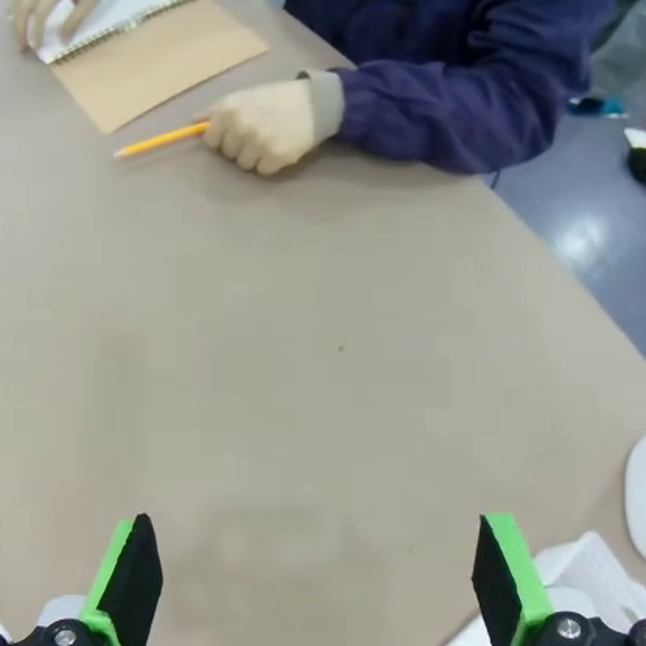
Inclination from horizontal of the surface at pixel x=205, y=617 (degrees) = 0
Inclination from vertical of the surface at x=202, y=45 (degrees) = 90
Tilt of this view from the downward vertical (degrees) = 23
